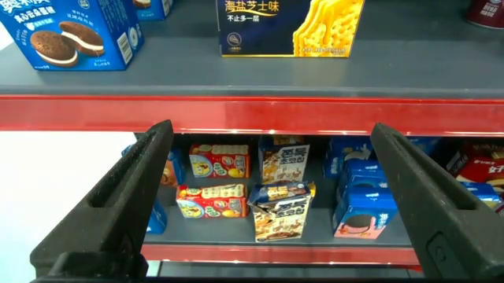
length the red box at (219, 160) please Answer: 5.6 inches.
